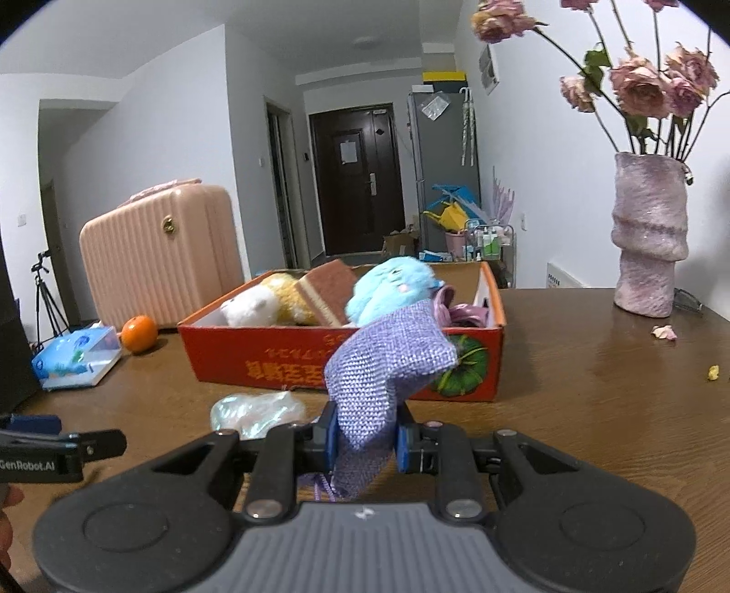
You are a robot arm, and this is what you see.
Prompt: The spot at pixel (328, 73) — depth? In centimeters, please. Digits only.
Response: 353.4

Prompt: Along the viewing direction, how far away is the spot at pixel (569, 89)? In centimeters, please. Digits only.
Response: 35.2

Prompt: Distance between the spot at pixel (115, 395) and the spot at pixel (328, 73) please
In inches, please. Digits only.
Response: 185.8

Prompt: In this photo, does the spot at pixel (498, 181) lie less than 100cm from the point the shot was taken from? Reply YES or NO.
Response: NO

